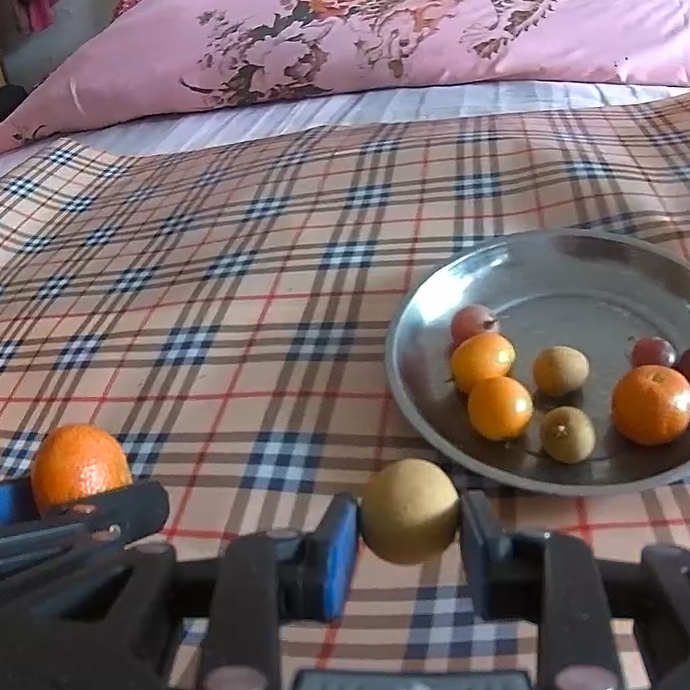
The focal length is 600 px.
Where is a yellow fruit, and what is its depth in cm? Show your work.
Position in the image: (409, 516)
Edges: (409, 458), (409, 564)
Apparent size = 564 - 458 = 106 px
Physical size ≈ 2.5 cm
Distance = focal length × physical size / apparent size = 600 × 2.5 / 106 = 14.2 cm
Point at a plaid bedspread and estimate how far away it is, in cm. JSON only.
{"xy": [205, 303], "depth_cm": 42.8}
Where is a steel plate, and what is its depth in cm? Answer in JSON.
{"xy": [586, 289], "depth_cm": 38.5}
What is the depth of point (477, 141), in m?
0.557
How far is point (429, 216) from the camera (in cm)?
48.2
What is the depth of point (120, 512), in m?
0.161
